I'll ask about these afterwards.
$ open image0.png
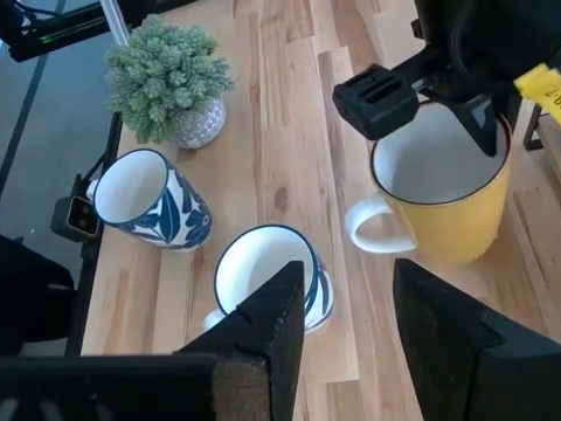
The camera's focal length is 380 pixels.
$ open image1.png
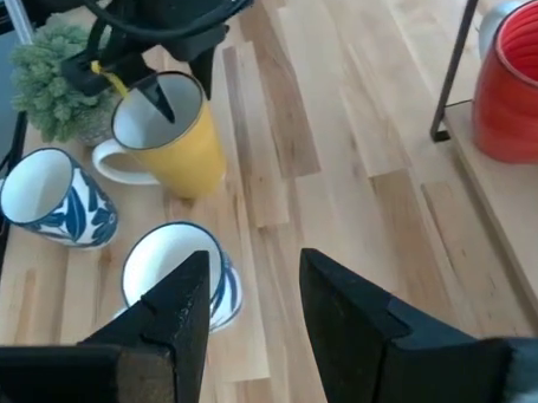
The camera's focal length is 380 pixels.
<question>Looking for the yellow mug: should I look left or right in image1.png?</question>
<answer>Left.</answer>
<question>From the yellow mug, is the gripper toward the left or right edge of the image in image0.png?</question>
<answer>Left.</answer>
